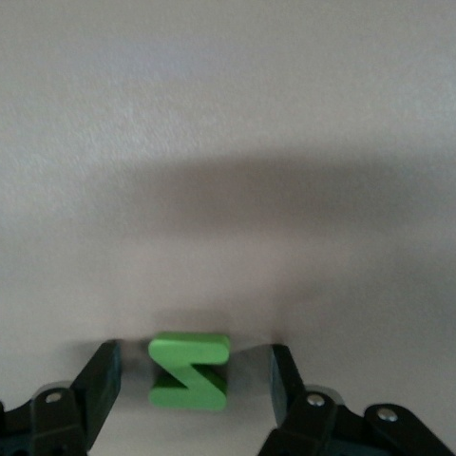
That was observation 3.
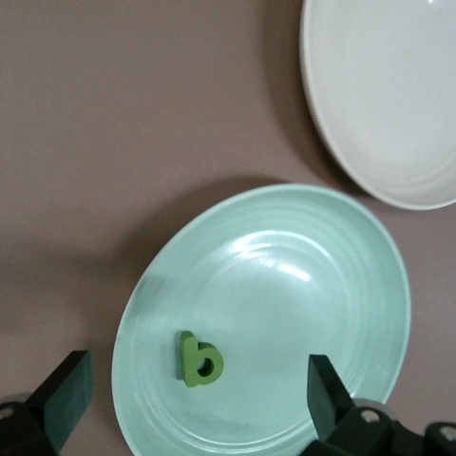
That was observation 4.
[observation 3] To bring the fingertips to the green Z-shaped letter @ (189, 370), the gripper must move 0.0 in to the left, 0.4 in up and 0.8 in back.
